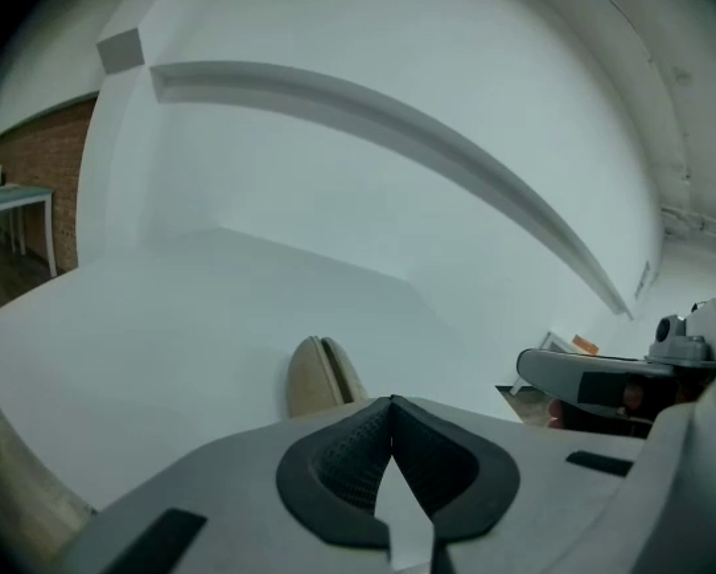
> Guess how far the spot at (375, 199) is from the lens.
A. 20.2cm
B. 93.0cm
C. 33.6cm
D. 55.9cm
B. 93.0cm
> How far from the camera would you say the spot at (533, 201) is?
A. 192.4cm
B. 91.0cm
B. 91.0cm
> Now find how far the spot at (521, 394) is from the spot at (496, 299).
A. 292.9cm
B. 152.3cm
B. 152.3cm
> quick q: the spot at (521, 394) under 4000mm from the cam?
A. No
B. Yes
B. Yes
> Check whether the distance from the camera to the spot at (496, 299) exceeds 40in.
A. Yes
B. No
A. Yes
